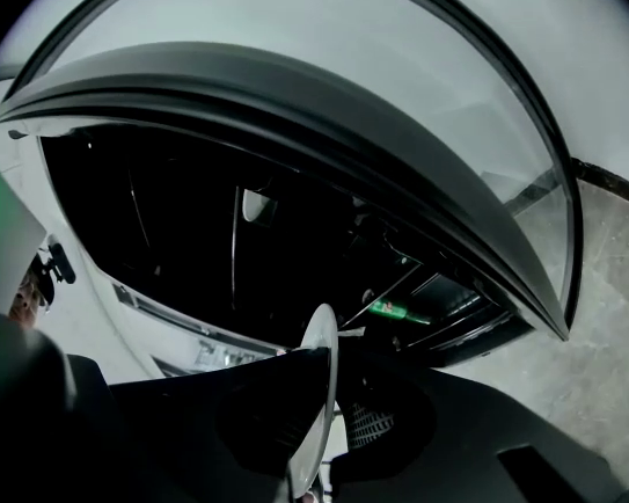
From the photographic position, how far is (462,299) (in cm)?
39.0

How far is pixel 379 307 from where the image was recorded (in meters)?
0.388

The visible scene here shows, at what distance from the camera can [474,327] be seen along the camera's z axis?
12.21 inches

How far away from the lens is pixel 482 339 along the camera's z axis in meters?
0.314

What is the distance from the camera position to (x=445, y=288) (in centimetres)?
37.8

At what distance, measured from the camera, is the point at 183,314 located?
284 mm

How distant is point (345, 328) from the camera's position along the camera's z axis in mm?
355
